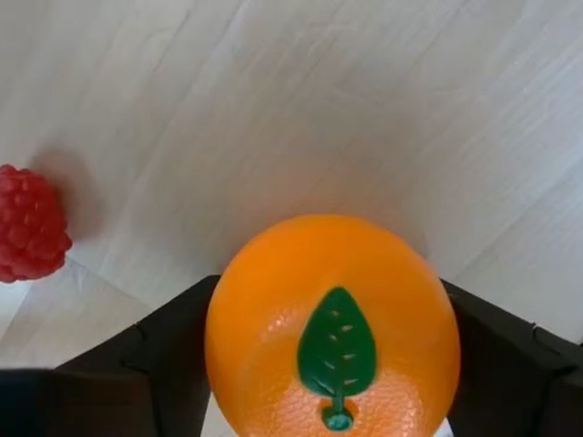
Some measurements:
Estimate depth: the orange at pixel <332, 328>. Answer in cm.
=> 7.0
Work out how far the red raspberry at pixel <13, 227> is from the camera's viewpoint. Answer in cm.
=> 8.4
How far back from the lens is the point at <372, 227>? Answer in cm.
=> 8.2
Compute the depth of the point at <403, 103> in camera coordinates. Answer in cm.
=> 8.3
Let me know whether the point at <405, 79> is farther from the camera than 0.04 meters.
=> Yes
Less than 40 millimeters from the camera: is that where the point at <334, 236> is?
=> No
